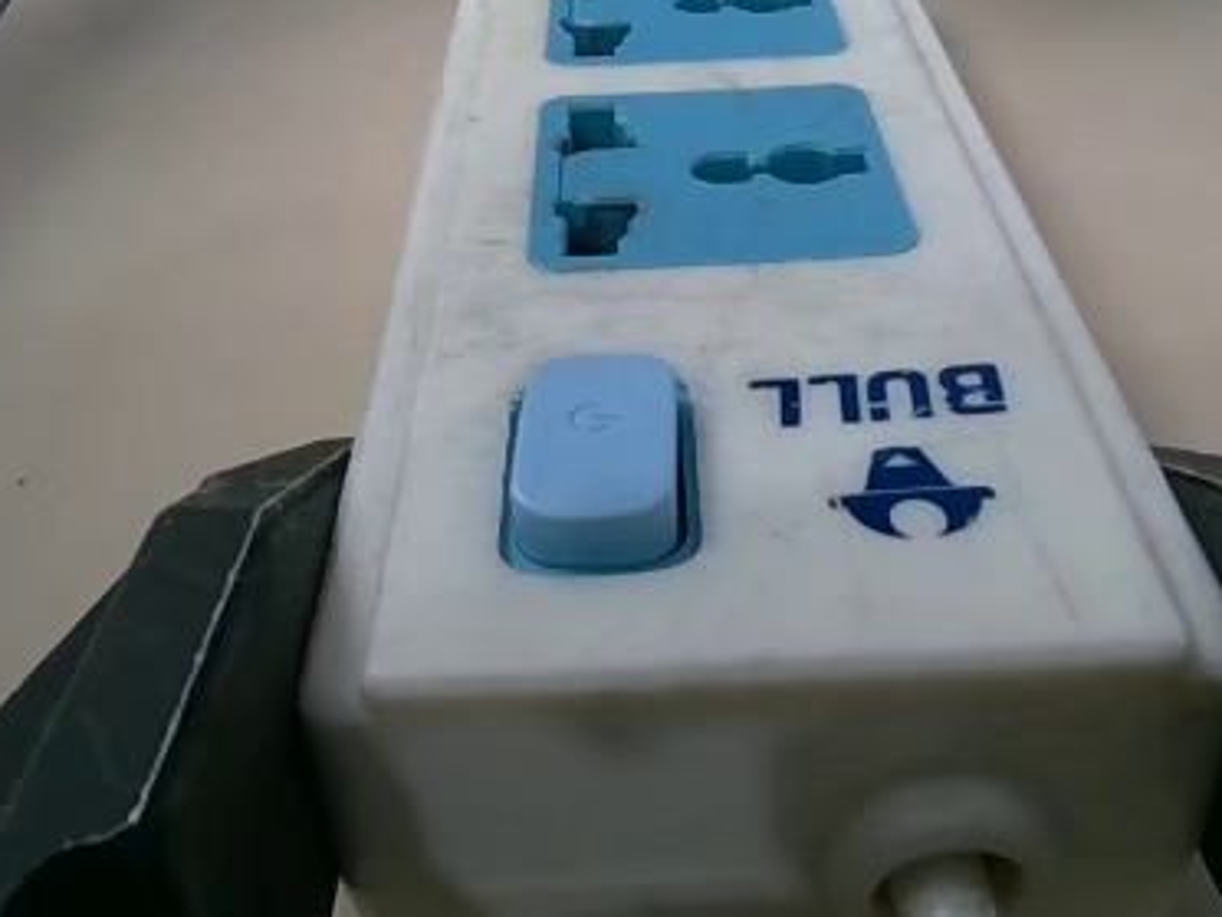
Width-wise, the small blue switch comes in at 1.0 cm.
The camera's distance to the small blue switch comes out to 8.1 cm.
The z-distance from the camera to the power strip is 7.5 cm.
